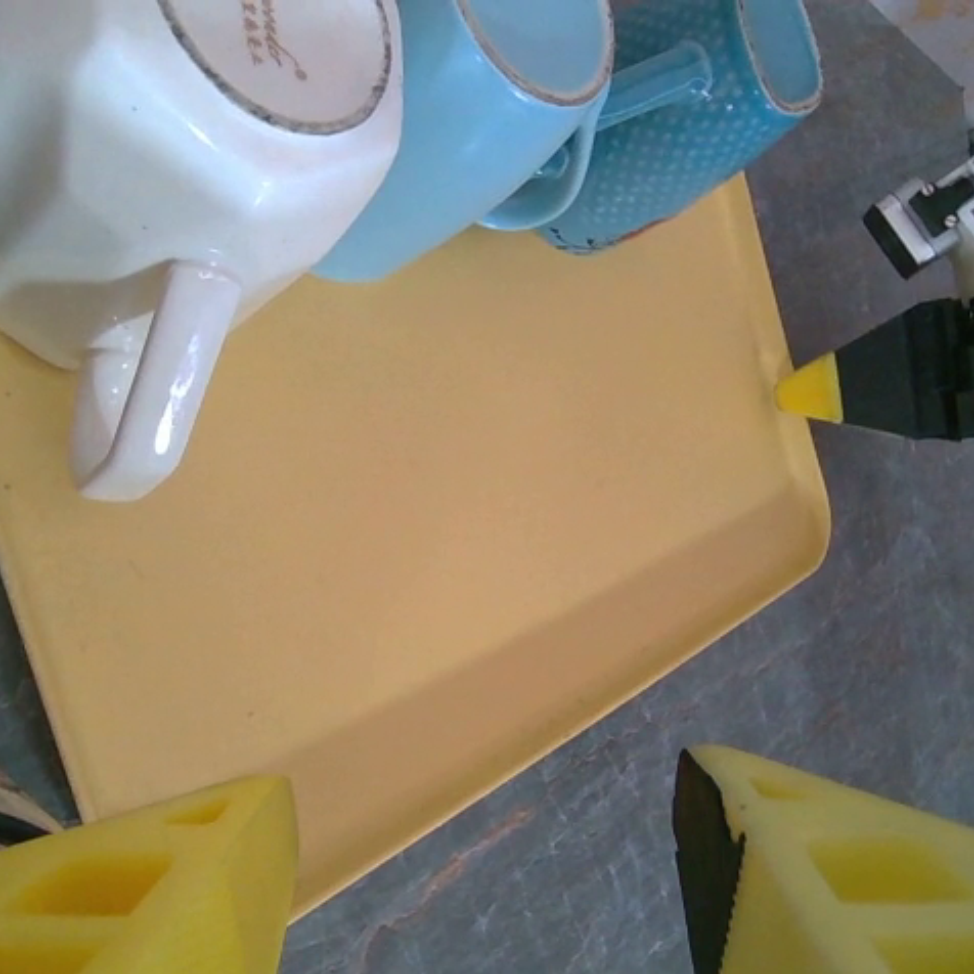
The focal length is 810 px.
The move from the white mug at 176,154 to the dotted blue mug at 688,123 in camera left/right, up/down and forward/back is 12 centimetres right, 7 centimetres up and 14 centimetres forward.
Carrying the white mug at 176,154 to the light blue mug at 463,123 means a horizontal move to the right in the frame.
the depth move for the light blue mug at 463,123 to reach the white mug at 176,154, relative to the camera, is closer
